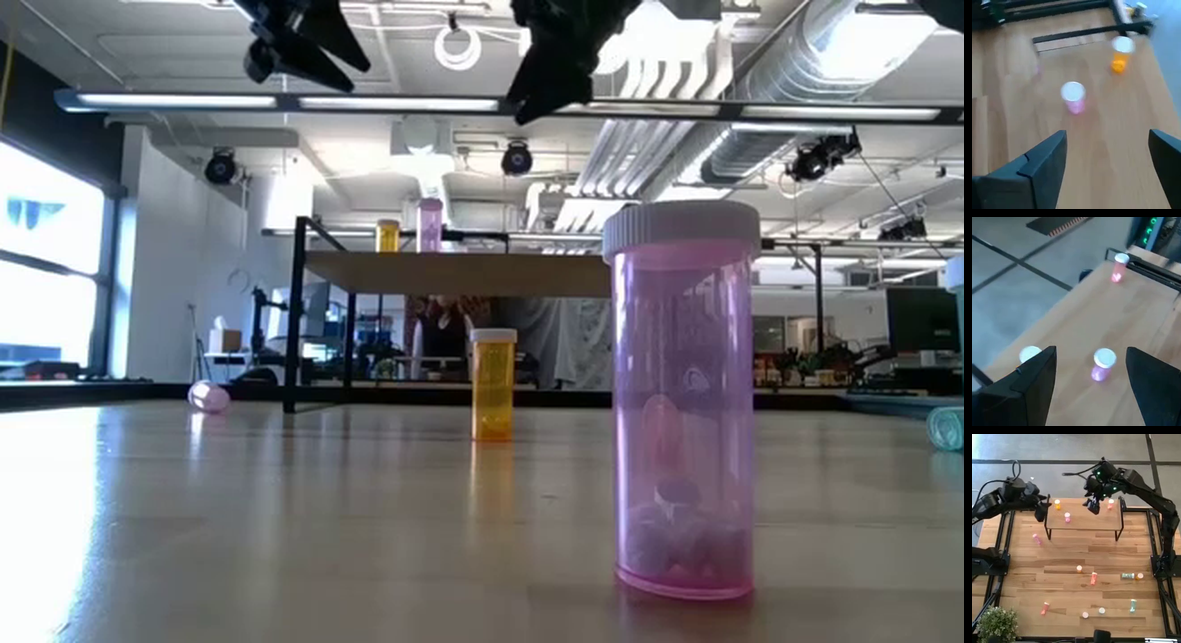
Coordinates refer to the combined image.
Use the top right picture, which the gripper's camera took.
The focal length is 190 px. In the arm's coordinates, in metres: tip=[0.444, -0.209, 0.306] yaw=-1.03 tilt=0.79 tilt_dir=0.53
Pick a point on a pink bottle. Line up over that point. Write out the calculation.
Pink bottle: pixel (1072, 95)
Where the gripper would land: (1099, 167)
Gap right in the picture ≈ -0.035 m
Gap up in the picture ≈ 0.079 m
Picture right, in the arm's axes = (cos(yaw), sin(yaw)) = (cos(-1.03), sin(-1.03)) = (0.515, -0.857)
Picture up, in the arm's axes = (-sin(yaw), cos(yaw)) = (0.857, 0.515)
Move = gap right · picture right + gap up · picture up = -0.035 · (0.515, -0.857) + 0.079 · (0.857, 0.515) = (0.050, 0.071) m
New position = tip + move = (0.444, -0.209) + (0.050, 0.071) = (0.494, -0.138) m
Length of the move = √(0.050² + 0.071²) = 0.087 m
Lined up before the move (within 0.02 m)? 0.087 ≥ 0.02, so no
